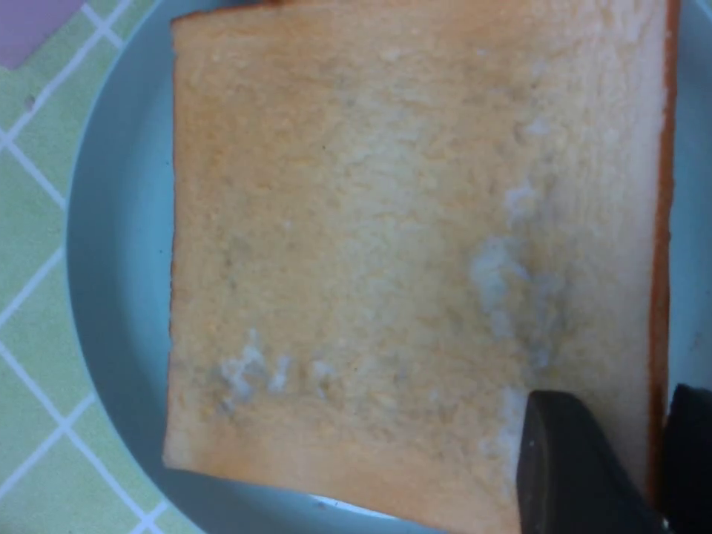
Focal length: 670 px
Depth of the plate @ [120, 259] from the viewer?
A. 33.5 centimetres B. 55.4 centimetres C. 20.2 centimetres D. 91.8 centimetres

C

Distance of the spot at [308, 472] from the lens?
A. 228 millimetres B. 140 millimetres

B

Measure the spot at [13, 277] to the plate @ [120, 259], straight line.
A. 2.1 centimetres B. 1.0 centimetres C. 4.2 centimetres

C

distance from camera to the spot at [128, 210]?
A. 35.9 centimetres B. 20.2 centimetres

B

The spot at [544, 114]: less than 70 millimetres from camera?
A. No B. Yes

A

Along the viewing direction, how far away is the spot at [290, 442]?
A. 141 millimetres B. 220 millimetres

A

